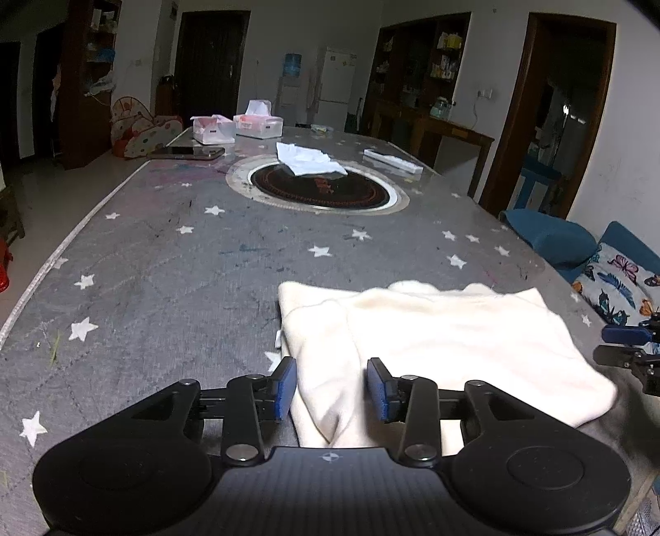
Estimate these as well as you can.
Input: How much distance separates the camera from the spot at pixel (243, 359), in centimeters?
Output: About 18.9 cm.
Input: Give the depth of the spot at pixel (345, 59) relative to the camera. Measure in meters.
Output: About 3.514 m.
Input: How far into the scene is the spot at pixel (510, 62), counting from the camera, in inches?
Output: About 66.1 in.
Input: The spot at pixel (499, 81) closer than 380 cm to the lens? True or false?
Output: True.
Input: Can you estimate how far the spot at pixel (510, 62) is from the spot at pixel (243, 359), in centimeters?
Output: About 288.4 cm.
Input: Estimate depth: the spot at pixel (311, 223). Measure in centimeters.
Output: About 36.0 cm.
